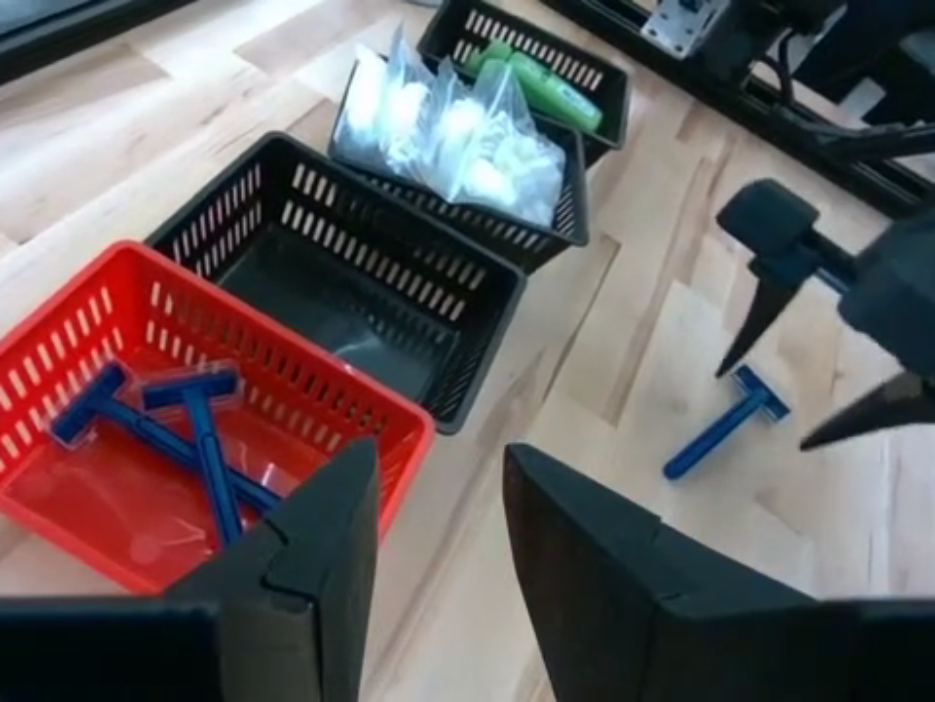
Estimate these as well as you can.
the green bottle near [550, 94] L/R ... right
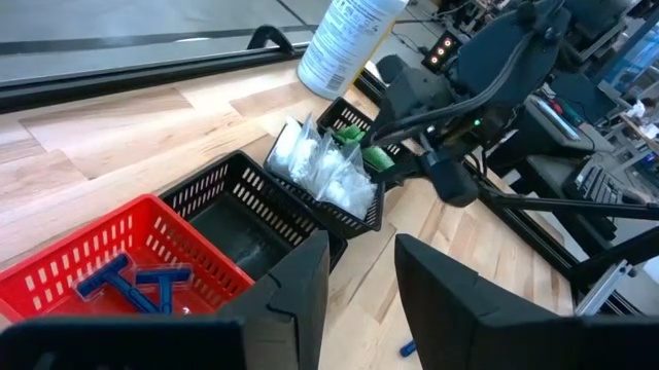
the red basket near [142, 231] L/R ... left
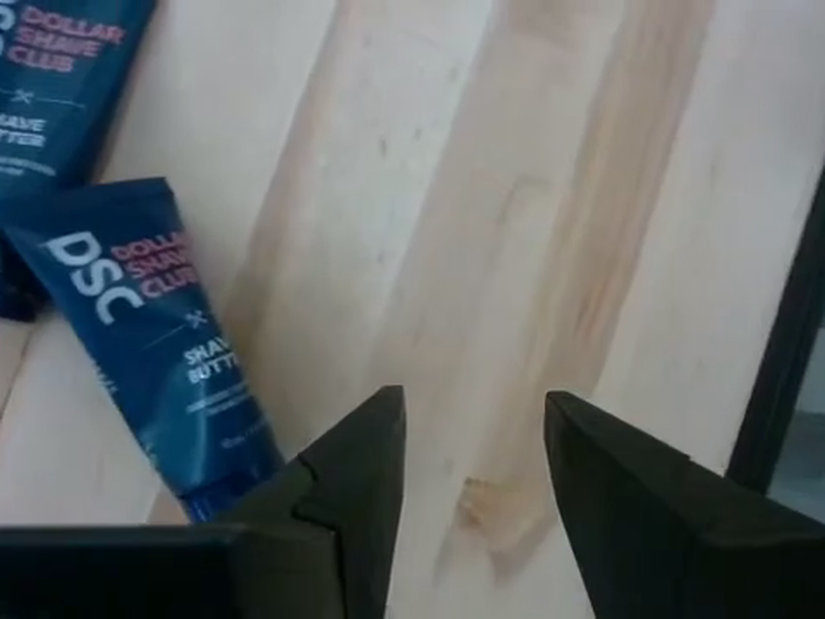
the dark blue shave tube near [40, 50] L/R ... left
